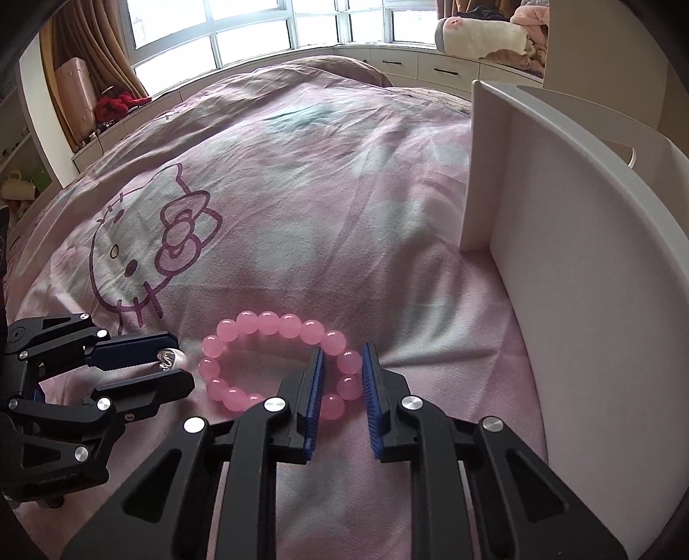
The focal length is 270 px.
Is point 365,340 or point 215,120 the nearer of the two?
point 365,340

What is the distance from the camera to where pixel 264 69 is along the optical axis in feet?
1.161

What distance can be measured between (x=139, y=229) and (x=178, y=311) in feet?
0.335

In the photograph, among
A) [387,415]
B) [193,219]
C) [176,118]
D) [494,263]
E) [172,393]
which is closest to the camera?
[387,415]

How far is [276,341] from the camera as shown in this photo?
12.0 cm

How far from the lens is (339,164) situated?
19.3 cm

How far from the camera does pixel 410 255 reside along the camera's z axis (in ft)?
0.457

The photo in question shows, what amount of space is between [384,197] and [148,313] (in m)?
0.171

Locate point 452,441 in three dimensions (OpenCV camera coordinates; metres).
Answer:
(0.030, 0.043, 0.060)

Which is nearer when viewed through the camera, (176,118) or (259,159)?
(259,159)

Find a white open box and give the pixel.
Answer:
(573, 259)

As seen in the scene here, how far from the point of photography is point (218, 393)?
0.105 metres

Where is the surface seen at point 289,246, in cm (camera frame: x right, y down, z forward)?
(-3.2, -2.3, 15.0)

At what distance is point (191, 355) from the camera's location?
118mm

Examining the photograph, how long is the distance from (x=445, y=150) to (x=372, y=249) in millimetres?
133

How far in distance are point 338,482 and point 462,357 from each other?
73mm

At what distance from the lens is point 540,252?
0.081 m

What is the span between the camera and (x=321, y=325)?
0.119 meters
